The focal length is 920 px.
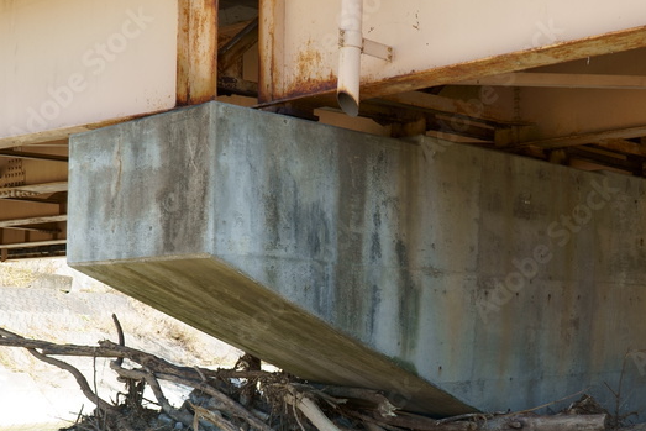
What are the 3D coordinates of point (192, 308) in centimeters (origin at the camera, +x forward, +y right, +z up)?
(696, -97, -69)

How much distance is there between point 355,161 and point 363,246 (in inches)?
25.3

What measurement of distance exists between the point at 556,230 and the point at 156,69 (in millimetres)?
4111

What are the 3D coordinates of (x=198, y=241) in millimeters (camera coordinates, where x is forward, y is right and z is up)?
(5943, -782, -169)

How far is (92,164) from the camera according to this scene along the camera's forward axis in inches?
269

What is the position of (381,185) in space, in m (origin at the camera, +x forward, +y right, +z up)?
(7.18, 0.45, 0.23)

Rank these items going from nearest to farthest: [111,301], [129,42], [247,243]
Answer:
[247,243] → [129,42] → [111,301]

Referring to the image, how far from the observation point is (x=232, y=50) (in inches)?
278

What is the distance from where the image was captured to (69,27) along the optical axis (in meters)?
7.65

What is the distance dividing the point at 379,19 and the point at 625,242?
4.84 m

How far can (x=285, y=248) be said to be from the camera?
6323mm

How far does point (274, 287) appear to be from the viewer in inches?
245

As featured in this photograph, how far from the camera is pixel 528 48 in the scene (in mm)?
5237

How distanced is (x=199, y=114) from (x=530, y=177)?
3663 millimetres

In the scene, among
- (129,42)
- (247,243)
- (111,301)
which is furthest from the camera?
(111,301)

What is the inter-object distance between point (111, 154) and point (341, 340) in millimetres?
2118

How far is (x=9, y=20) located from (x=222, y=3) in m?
1.79

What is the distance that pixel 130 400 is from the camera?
876cm

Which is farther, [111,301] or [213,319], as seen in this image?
[111,301]

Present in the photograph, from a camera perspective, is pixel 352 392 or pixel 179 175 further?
pixel 352 392

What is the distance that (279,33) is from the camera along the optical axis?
261 inches

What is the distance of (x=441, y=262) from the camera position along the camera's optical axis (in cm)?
761
